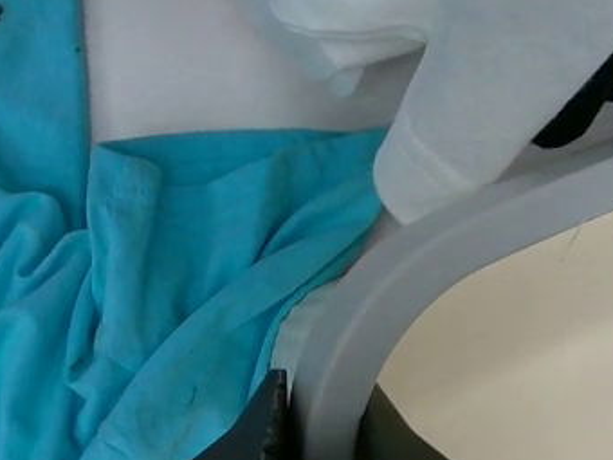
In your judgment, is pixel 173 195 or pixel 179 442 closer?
pixel 179 442

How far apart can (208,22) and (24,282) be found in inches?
5.50

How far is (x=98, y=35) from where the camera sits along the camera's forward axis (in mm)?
316

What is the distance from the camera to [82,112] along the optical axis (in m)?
0.31

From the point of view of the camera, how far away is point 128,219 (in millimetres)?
282

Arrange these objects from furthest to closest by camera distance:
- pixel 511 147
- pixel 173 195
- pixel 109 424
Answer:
pixel 173 195, pixel 109 424, pixel 511 147

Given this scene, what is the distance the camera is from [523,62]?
0.414 feet

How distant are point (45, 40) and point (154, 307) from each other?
0.401 ft

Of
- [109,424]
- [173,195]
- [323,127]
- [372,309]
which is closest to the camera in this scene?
[372,309]

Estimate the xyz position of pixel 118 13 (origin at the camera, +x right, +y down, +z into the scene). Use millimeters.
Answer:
(-82, -93, 318)

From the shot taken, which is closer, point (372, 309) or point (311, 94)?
point (372, 309)

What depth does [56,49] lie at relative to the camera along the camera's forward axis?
30.6cm

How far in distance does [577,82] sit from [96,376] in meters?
0.21

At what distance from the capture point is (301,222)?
1.004 ft

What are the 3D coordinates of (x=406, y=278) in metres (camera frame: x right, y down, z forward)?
(0.017, 0.008, 0.116)

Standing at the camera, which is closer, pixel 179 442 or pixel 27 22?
pixel 179 442

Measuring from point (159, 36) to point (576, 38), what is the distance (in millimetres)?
236

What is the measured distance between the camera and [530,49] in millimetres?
124

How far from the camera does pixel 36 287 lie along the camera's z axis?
0.886 ft

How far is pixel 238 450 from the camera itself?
9.7cm

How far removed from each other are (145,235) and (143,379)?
0.06m

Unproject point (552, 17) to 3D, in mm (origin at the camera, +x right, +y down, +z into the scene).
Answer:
(41, -35, 118)
